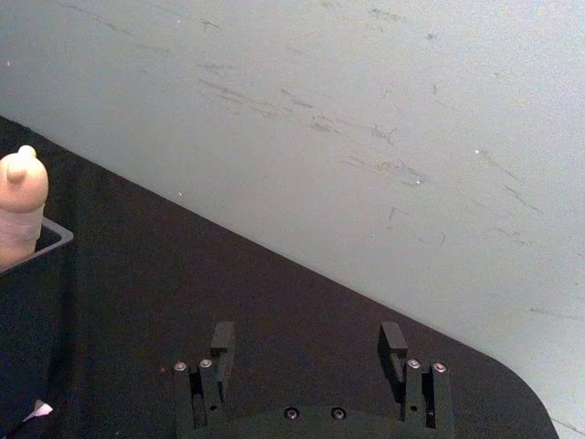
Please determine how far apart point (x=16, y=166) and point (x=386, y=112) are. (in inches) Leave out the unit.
12.7
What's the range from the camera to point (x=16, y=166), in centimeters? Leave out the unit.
12.6
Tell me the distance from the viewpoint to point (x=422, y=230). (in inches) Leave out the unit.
15.7
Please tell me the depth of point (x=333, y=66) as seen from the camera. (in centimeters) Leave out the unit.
36.7
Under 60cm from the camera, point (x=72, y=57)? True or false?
True.
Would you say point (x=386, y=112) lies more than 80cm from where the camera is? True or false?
False.
